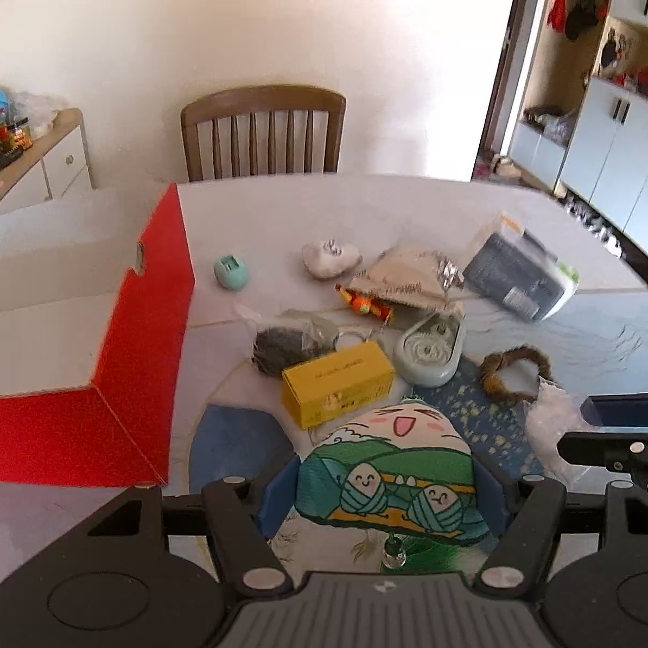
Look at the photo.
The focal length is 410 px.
(1) If a gradient fades the image to black at its top edge, which of the brown scrunchie or the white fluffy clip would be dimmed more?
a. the brown scrunchie
b. the white fluffy clip
Solution: b
(2) First claim: the plush dumpling charm is nearer the camera than the pale green tape dispenser. Second claim: the pale green tape dispenser is nearer the camera than the plush dumpling charm. Which is false, the first claim or the second claim?
a. the first claim
b. the second claim
Solution: b
(3) Suppose someone at the camera is told the orange toy is leftward of the brown scrunchie. Were they told the truth?
a. no
b. yes
Solution: b
(4) Which half of the photo, right or left, would you crop off to get rid of the pale green tape dispenser?
a. left
b. right
Solution: b
(5) To list the crumpled foil pouch ahead of the brown scrunchie when naming things across the image from one edge to the other, which edge, left or right, do you begin at?
a. right
b. left
Solution: b
